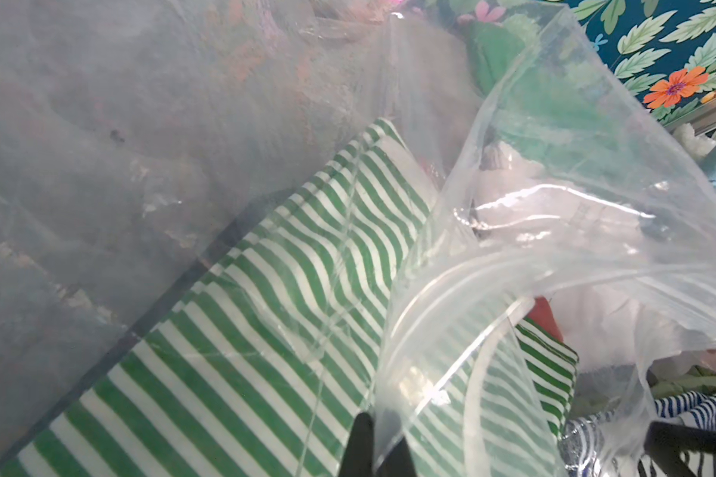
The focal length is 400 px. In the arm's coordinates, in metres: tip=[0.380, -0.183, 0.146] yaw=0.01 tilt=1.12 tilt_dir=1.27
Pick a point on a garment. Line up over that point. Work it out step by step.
Garment: pixel (189, 459)
Spot straight below the gripper: (276, 445)
Gap right in the image ≈ -0.029 m
Gap up in the image ≈ -0.005 m
Image right, in the arm's axes = (cos(yaw), sin(yaw)) = (cos(0.01), sin(0.01)) = (1.000, 0.010)
Image up, in the arm's axes = (-sin(yaw), cos(yaw)) = (-0.010, 1.000)
Move = gap right × image right + gap up × image up = -0.029 × (1.000, 0.010) + (-0.005) × (-0.010, 1.000) = (-0.029, -0.005) m
Goal = tip + move = (0.380, -0.183) + (-0.029, -0.005) = (0.351, -0.188) m
Length of the move = √((-0.029)² + (-0.005)²) = 0.029 m
Already lined up (within 0.02 m)? 0.029 ≥ 0.02, so no
